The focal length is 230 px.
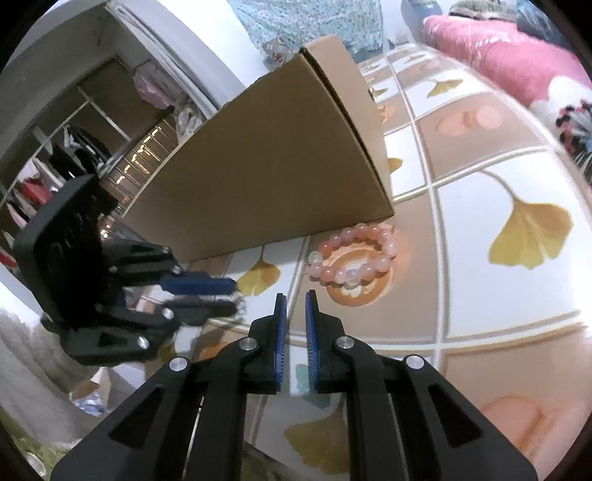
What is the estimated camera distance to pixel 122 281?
0.156m

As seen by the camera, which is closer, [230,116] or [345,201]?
[230,116]

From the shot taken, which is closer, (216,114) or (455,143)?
(216,114)

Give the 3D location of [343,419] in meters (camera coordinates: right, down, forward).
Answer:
(0.024, 0.084, 0.084)

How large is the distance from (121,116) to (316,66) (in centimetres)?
314.9

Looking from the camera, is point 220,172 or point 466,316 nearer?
point 466,316

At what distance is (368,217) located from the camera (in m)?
0.142

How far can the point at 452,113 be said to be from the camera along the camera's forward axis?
131 millimetres

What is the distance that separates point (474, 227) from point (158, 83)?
9.345 feet

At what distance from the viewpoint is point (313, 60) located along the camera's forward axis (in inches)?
3.03

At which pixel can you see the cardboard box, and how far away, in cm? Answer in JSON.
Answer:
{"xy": [278, 167], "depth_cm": 12.2}

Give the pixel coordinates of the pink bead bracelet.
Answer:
[355,255]

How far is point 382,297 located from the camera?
11.0cm

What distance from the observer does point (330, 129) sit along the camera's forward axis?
96mm

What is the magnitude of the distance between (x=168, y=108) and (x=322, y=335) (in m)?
3.038

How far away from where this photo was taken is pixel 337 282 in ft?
0.445

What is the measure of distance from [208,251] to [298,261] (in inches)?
4.76

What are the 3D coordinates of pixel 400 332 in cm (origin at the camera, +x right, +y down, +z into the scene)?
(5.0, 4.1, 9.2)

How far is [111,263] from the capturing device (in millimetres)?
152
